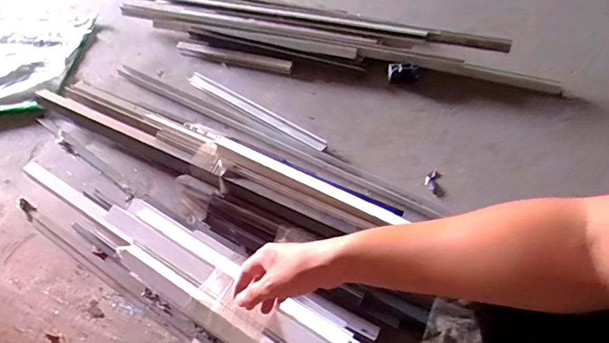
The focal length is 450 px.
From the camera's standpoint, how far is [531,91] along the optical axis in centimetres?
112.9

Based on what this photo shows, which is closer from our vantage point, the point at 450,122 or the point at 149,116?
the point at 149,116

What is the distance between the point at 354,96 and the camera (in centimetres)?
114.4

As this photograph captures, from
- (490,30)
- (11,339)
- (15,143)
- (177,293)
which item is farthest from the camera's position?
(490,30)

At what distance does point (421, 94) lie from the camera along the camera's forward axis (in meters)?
1.126

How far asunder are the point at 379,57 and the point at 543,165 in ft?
1.544

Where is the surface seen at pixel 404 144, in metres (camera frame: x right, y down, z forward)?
(0.233, -0.062, 1.053)

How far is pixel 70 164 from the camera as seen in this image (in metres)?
1.045

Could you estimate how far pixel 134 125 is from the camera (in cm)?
91.8

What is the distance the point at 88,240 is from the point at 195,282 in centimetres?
34.0

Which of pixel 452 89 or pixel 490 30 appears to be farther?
pixel 490 30

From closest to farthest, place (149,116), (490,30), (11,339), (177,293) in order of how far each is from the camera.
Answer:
(177,293) < (11,339) < (149,116) < (490,30)

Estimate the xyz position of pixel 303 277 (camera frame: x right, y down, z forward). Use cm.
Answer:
(-0.1, 11.6, 49.4)

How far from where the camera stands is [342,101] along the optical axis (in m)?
1.134

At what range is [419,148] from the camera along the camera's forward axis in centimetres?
105.3

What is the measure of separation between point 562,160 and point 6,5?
1.752 m

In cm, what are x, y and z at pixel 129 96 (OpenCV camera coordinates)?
(-45.7, -19.8, 118.4)

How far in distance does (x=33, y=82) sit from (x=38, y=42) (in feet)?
0.678

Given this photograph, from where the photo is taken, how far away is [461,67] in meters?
1.138

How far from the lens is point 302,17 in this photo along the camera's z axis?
1223 mm

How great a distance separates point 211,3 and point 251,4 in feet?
0.404

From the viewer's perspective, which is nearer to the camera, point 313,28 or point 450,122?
point 450,122

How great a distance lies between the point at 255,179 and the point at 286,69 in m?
0.476
